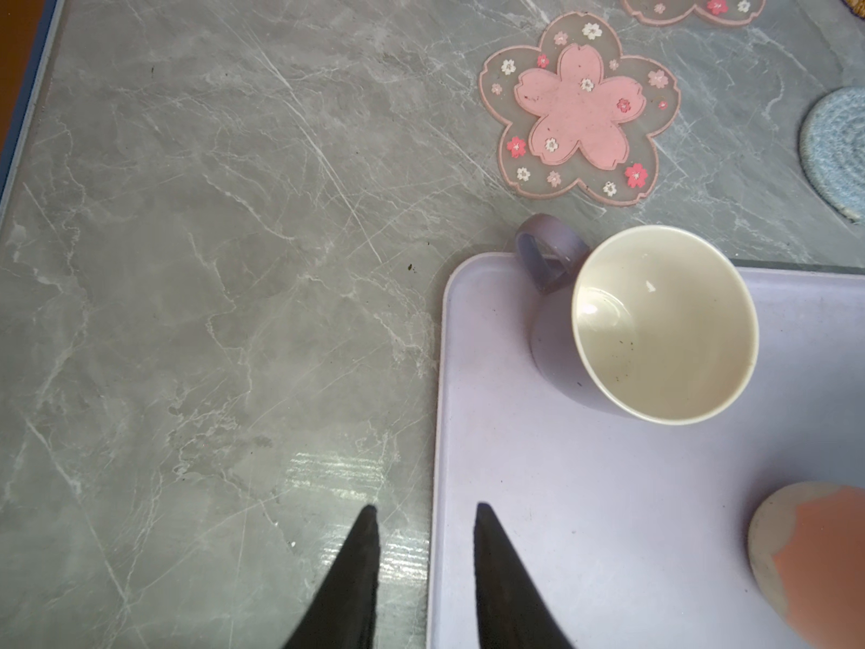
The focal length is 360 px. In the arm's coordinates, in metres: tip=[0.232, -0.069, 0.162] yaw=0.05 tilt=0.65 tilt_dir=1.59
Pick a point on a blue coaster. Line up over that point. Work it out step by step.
Blue coaster: at (859, 167)
Going straight down, the gripper lands at: (418, 445)
Offset right in the picture ≈ 0.328 m
Offset up in the picture ≈ 0.183 m
Picture right, in the arm's axes = (cos(yaw), sin(yaw)) = (cos(0.05), sin(0.05)) = (0.999, 0.050)
Picture up, in the arm's axes = (-sin(yaw), cos(yaw)) = (-0.050, 0.999)
Move = offset right × picture right + offset up × picture up = 0.328 × (0.999, 0.050) + 0.183 × (-0.050, 0.999) = (0.319, 0.199) m
Goal = tip + move = (0.232, -0.069) + (0.319, 0.199) = (0.551, 0.130) m
Length of the move = √(0.319² + 0.199²) = 0.376 m
Lined up to begin with (within 0.02 m)? 0.376 ≥ 0.02, so no
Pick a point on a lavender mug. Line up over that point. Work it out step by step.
Lavender mug: at (643, 334)
Going straight down, the gripper lands at: (418, 445)
Offset right in the picture ≈ 0.149 m
Offset up in the picture ≈ 0.067 m
Picture right, in the arm's axes = (cos(yaw), sin(yaw)) = (cos(0.05), sin(0.05)) = (0.999, 0.050)
Picture up, in the arm's axes = (-sin(yaw), cos(yaw)) = (-0.050, 0.999)
Move = offset right × picture right + offset up × picture up = 0.149 × (0.999, 0.050) + 0.067 × (-0.050, 0.999) = (0.146, 0.074) m
Goal = tip + move = (0.232, -0.069) + (0.146, 0.074) = (0.378, 0.005) m
Length of the move = √(0.146² + 0.074²) = 0.164 m
Lined up to begin with (within 0.02 m)? 0.164 ≥ 0.02, so no
